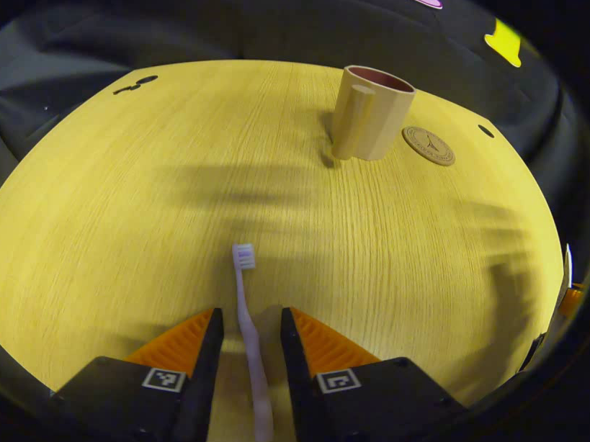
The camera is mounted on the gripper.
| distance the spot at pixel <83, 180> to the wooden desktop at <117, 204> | 8.4 centimeters |
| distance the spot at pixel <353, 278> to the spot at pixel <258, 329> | 8.2 centimeters |
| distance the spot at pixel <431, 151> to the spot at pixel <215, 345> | 35.5 centimeters |
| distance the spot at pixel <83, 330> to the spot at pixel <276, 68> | 56.2 centimeters |
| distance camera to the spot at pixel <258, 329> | 14.0 centimeters |
